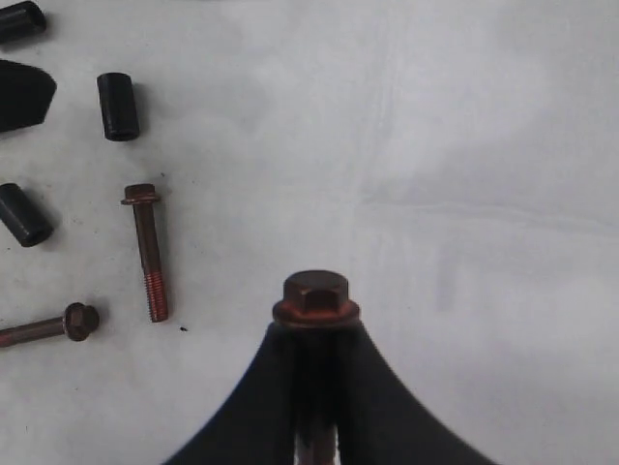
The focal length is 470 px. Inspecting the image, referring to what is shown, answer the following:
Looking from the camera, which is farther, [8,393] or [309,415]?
[8,393]

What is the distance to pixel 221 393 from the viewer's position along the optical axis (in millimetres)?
253

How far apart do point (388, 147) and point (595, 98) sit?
0.105 m

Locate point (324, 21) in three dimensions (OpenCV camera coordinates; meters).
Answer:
(0.006, -0.102, 0.258)

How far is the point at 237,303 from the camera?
25.4 cm

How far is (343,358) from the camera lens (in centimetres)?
8.9

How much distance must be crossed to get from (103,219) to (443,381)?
200 mm

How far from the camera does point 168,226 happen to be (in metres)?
0.261

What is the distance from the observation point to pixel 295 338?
9.6 centimetres

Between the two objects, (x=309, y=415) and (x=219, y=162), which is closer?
(x=309, y=415)

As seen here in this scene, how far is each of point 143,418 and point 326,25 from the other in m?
0.232

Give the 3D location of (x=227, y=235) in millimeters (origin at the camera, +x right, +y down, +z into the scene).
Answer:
(-47, 13, 257)

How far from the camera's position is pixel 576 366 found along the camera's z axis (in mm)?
232

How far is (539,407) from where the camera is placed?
0.234 m

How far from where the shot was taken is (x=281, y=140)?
257 millimetres

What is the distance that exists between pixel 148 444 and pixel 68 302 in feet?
0.289

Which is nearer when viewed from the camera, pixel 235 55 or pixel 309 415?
pixel 309 415

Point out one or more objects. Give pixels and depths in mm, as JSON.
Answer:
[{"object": "bolt", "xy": [315, 298], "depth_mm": 97}]
